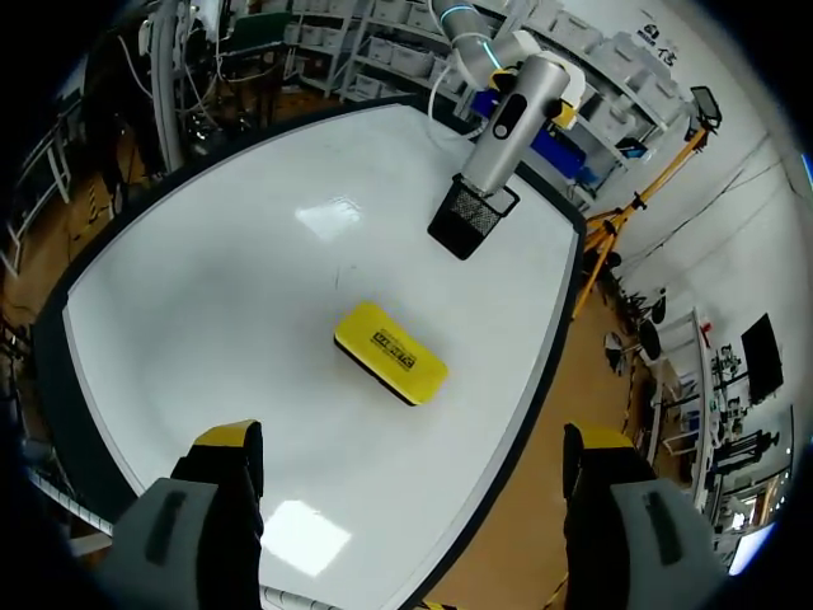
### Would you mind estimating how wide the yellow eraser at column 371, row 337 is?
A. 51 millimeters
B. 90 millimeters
A

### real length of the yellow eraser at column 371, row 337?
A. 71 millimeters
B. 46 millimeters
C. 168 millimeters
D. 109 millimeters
D

